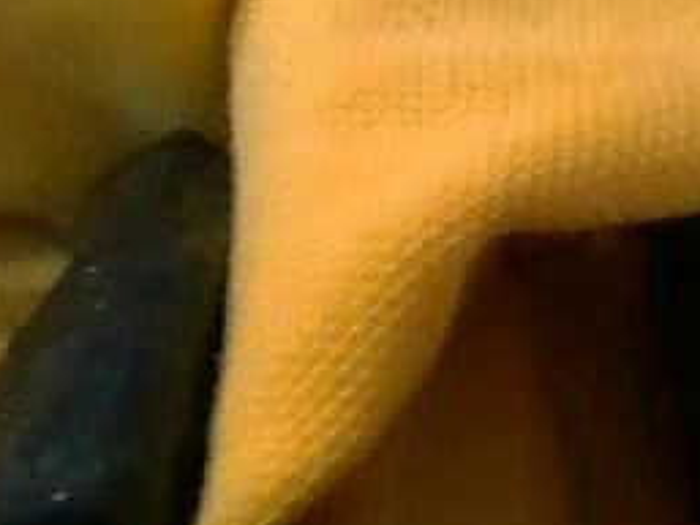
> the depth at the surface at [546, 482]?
~7.6 centimeters
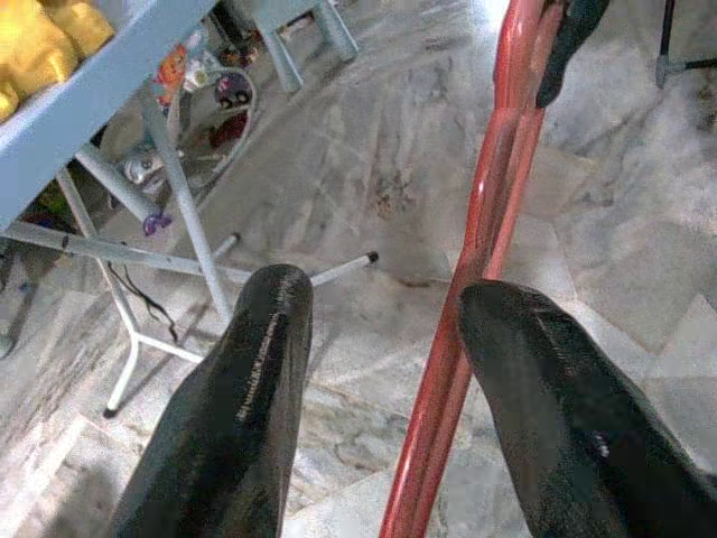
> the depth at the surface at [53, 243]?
~63.2 centimeters
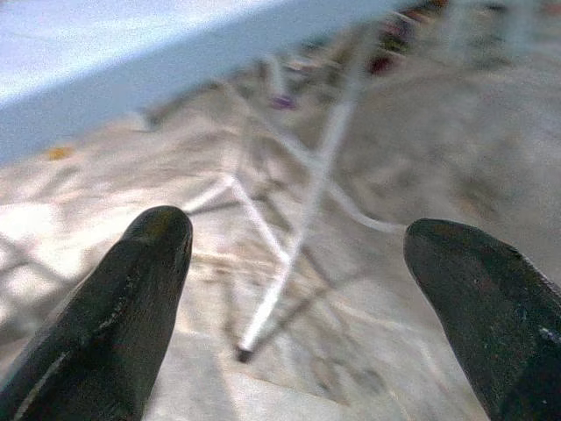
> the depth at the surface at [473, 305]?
~7.4 centimeters
